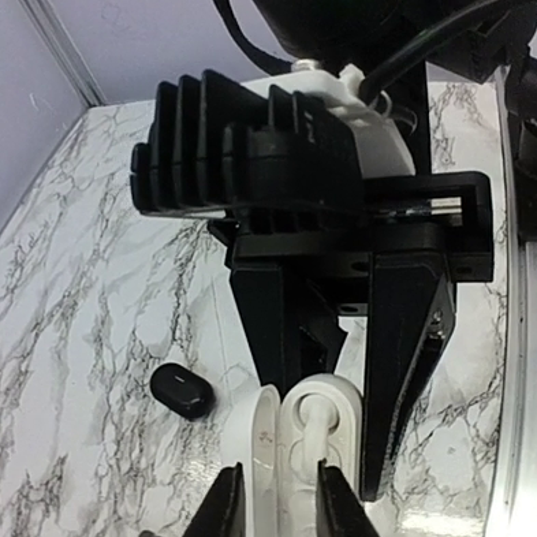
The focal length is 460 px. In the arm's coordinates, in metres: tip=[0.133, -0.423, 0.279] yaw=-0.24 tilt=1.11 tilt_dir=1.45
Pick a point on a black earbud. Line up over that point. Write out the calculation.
Black earbud: at (182, 391)
Going straight down, the gripper lands at: (312, 503)
Gap right in the picture ≈ -0.150 m
Gap up in the picture ≈ 0.124 m
Picture right, in the arm's axes = (cos(yaw), sin(yaw)) = (cos(-0.24), sin(-0.24)) = (0.971, -0.238)
Picture up, in the arm's axes = (-sin(yaw), cos(yaw)) = (0.238, 0.971)
Move = gap right × picture right + gap up × picture up = -0.150 × (0.971, -0.238) + 0.124 × (0.238, 0.971) = (-0.116, 0.156) m
New position = tip + move = (0.133, -0.423) + (-0.116, 0.156) = (0.017, -0.267) m
Distance to move = √((-0.116)² + 0.156²) = 0.194 m
Lined up already (within 0.02 m)? 0.194 ≥ 0.02, so no
